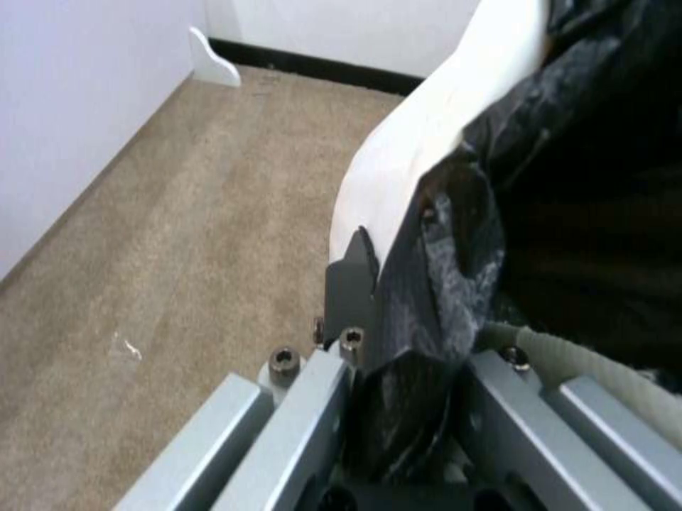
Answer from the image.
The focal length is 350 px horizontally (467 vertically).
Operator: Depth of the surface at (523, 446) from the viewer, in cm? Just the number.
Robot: 8.2
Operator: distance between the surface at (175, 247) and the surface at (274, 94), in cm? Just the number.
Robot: 51.9
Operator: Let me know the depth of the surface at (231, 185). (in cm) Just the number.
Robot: 76.1
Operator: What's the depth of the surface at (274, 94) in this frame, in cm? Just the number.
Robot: 102.0
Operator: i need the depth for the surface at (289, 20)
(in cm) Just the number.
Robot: 103.2
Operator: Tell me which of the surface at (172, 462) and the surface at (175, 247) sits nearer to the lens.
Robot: surface at (172, 462)
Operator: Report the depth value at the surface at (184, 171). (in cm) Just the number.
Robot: 77.4
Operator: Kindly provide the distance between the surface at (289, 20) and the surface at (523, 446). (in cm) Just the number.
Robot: 111.7
